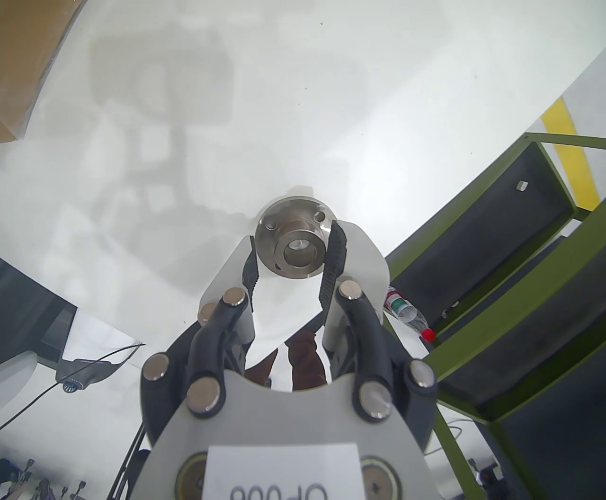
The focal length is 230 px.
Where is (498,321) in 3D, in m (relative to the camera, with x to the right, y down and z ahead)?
(0.415, 0.154, 0.424)

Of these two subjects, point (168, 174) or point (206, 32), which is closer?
point (206, 32)

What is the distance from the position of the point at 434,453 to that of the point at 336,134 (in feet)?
8.38

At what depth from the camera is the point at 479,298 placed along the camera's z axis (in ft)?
2.58

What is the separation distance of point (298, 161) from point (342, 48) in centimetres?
6.0

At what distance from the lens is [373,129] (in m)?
0.13

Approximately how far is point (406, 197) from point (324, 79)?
0.274 ft

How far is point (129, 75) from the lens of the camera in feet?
0.38

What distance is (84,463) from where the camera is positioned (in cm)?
142.8

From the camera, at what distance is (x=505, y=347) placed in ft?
1.61

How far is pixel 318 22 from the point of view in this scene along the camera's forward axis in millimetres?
105

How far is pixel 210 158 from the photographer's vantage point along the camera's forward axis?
13.4 cm

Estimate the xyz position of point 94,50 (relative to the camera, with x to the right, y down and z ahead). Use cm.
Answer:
(-10.3, -10.2, 10.9)

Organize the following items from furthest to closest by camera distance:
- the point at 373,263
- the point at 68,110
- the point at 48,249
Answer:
1. the point at 48,249
2. the point at 68,110
3. the point at 373,263

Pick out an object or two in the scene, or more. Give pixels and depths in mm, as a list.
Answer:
- red-capped plastic bottle (406,316): 691 mm
- green metal rack (521,283): 419 mm

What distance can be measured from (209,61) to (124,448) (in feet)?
7.00

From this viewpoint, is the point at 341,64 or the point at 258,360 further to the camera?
the point at 258,360

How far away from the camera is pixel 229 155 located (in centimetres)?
13.3
